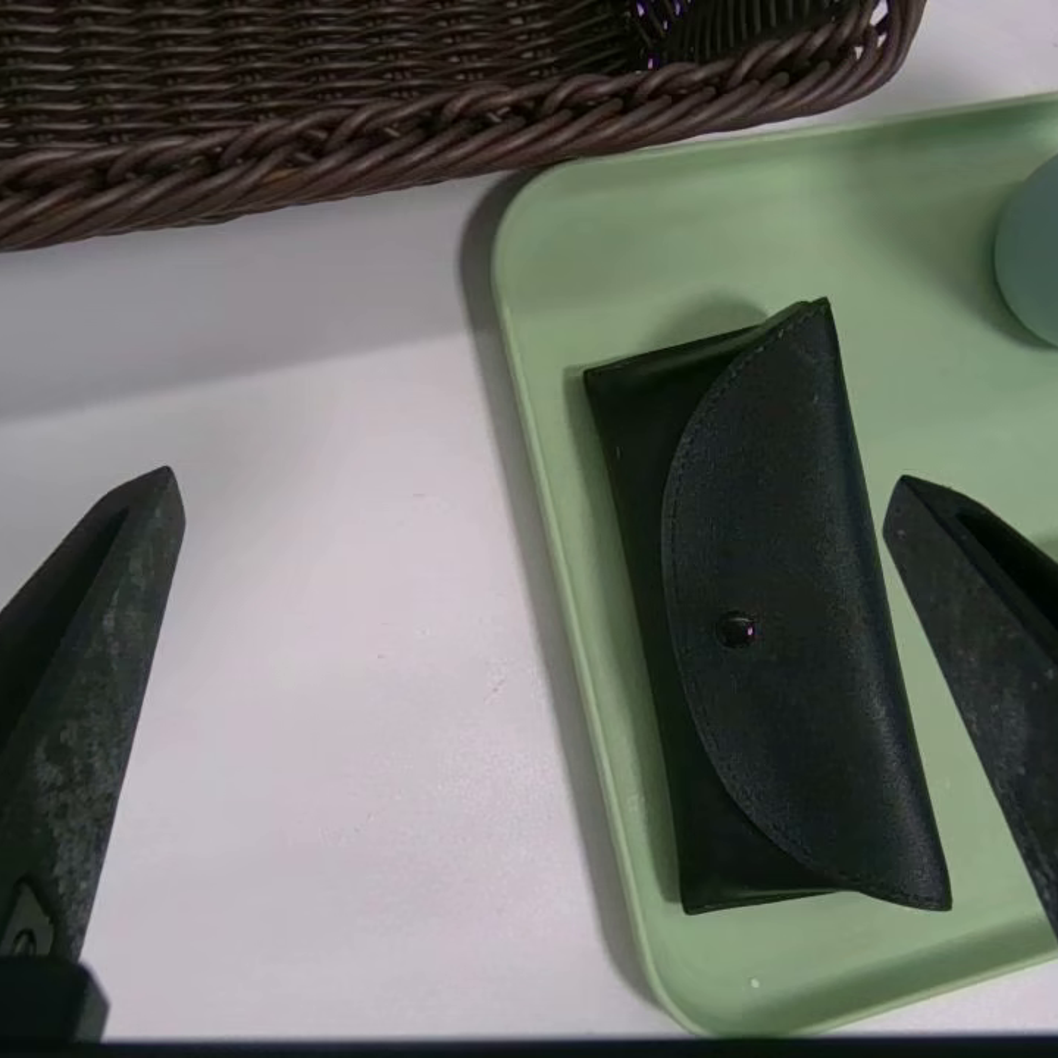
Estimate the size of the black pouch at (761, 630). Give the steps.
Physical size ≈ 15.9 cm
Opposite edges: (702, 341), (815, 892)
Size in the image = √((815 - 702)² + (892 - 341)²) = 562 px
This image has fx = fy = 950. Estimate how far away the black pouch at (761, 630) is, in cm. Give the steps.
Distance = focal length · physical size / size in the image = 950 · 15.9 / 562 = 26.9 cm
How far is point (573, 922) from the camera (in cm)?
27.9
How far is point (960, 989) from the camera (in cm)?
29.3
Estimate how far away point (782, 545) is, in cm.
26.0
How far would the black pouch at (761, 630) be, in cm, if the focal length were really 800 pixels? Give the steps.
Distance = focal length · physical size / size in the image = 800 · 15.9 / 562 = 22.6 cm
